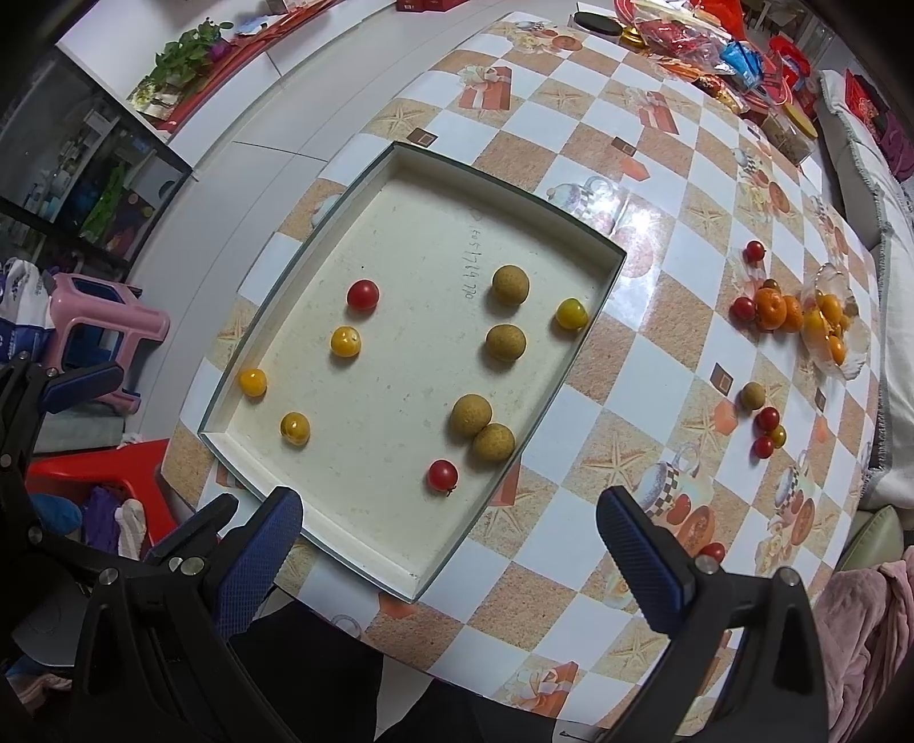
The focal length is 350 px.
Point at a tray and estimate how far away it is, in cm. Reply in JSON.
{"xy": [423, 225], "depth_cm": 26.3}
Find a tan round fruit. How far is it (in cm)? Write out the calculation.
Position in the image: (471, 414)
Edge pixels: (453, 431), (485, 399)
Apparent span = √((485 - 453)² + (431 - 399)²) = 45 px
Physical span ≈ 3.0 cm
Depth = focal length × physical span / apparent span = 350 × 3.0 / 45 = 23.3 cm
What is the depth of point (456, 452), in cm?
24.6
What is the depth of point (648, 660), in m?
0.214
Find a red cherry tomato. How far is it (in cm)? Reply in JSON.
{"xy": [363, 295], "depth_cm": 24.1}
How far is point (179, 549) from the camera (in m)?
0.090
